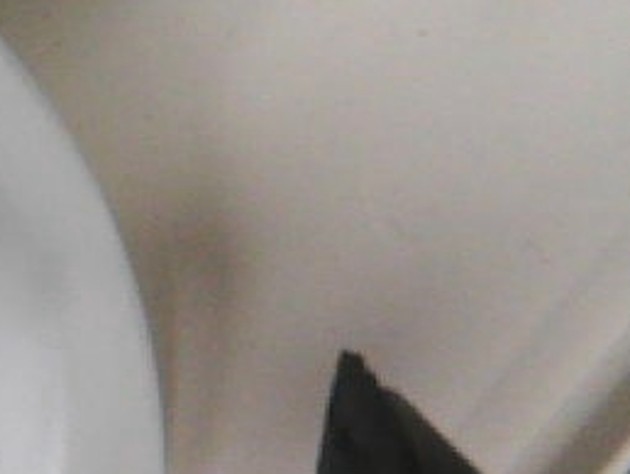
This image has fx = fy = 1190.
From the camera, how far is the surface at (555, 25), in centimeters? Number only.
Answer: 18.2
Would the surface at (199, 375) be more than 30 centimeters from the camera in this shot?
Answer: no
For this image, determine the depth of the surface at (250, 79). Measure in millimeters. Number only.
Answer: 177
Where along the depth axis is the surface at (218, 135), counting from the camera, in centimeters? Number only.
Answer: 17.8
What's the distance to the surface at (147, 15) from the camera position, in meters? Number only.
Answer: 0.174
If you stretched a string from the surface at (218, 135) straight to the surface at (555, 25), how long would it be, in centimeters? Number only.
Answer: 5.2
